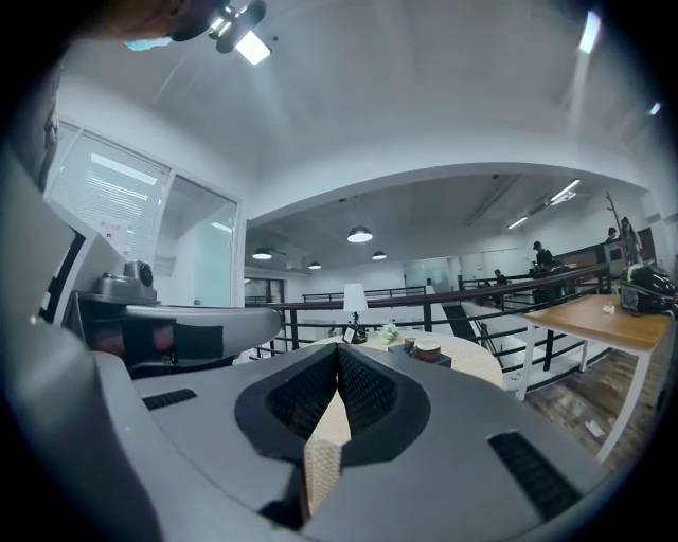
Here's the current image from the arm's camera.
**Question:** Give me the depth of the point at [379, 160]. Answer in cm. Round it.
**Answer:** around 150 centimeters

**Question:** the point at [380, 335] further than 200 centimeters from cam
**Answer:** no

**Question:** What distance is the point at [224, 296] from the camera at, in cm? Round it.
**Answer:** around 177 centimeters

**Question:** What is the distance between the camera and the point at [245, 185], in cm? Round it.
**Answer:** around 204 centimeters

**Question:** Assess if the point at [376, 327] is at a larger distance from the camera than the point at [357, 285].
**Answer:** yes

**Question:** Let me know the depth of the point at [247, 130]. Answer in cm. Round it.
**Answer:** around 174 centimeters

